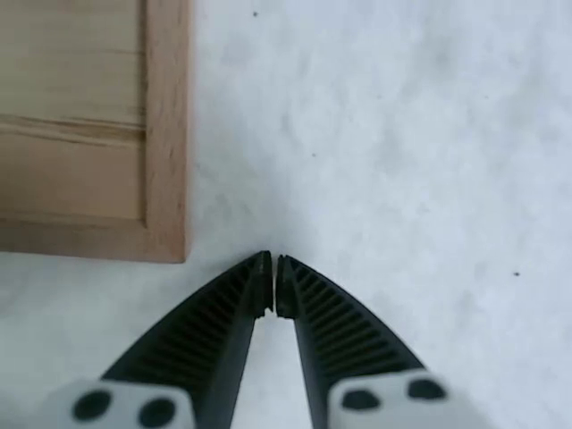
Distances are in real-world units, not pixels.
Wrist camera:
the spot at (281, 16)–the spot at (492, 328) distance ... 0.110 m
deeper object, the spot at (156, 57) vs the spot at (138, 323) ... the spot at (138, 323)
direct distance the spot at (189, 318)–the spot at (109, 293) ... 0.039 m
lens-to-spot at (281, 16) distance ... 0.103 m
